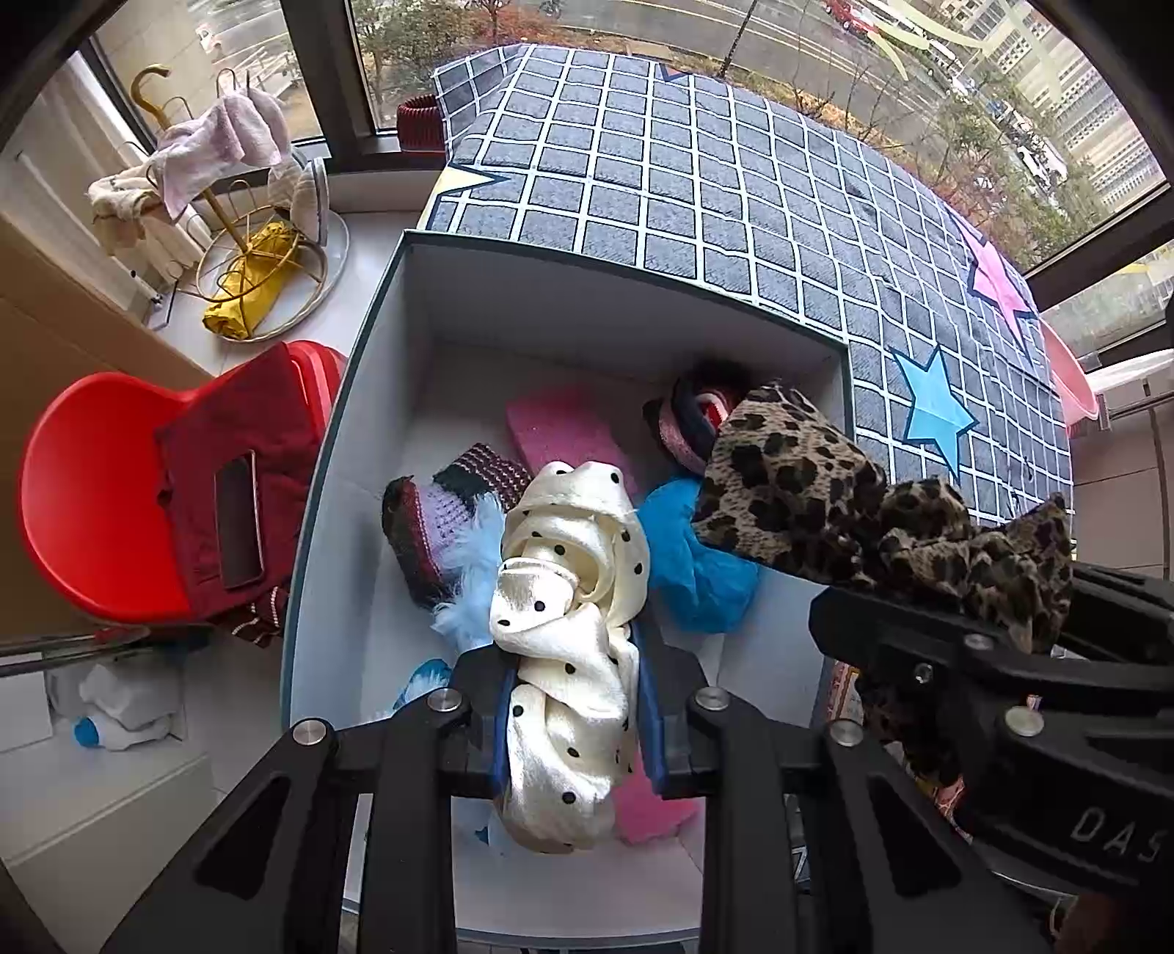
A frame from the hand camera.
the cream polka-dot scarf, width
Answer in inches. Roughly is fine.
1 in
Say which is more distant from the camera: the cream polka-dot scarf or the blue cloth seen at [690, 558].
The blue cloth
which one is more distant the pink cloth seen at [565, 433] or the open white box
The pink cloth
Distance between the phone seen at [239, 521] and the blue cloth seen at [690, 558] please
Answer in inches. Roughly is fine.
21 in
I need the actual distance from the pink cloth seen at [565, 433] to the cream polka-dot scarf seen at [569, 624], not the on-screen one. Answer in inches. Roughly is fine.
6 in
